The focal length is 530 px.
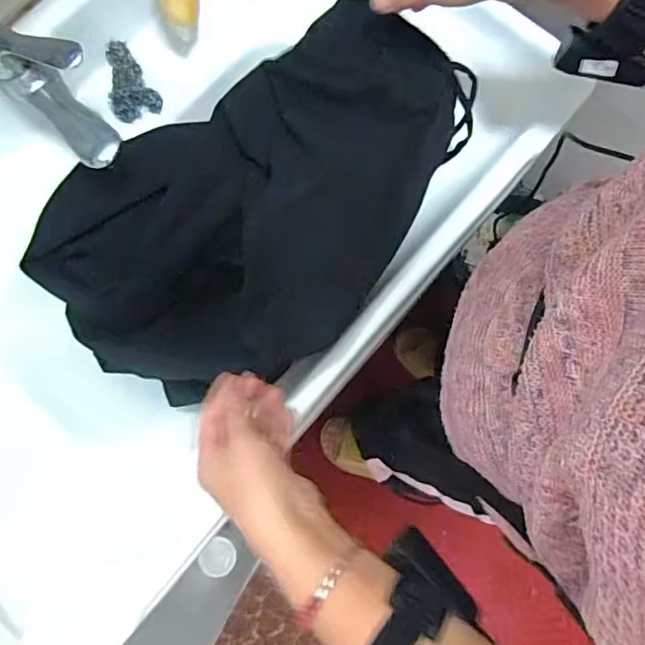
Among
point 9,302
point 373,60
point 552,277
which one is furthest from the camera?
point 9,302

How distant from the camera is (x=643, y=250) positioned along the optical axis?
0.23m

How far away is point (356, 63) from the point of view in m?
0.46

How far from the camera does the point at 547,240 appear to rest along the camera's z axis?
1.184 ft

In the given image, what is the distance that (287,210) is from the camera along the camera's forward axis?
530 mm

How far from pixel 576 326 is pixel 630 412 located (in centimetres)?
6.8

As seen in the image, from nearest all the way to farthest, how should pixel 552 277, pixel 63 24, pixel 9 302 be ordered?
pixel 552 277 < pixel 63 24 < pixel 9 302

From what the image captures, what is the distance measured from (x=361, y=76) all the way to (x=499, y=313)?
259mm

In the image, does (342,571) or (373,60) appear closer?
(342,571)

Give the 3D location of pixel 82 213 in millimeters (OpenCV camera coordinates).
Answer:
(-253, -119, 556)

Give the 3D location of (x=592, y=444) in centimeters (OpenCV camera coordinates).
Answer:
(10.6, 4.6, 21.1)

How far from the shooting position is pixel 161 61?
0.58 meters

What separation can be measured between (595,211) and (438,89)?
0.24 metres

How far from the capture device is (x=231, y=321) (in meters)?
0.53

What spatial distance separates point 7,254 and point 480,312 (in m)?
0.51

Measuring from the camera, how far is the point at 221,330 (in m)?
0.53

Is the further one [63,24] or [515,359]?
[63,24]

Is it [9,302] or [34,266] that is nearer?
[34,266]

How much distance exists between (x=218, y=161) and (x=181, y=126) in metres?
0.07

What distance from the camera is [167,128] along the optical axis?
22.59 inches

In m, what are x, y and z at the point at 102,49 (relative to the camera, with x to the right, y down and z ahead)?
(-0.242, -0.304, 0.555)

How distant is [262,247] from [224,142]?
13.3 cm

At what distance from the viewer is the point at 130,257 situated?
544mm
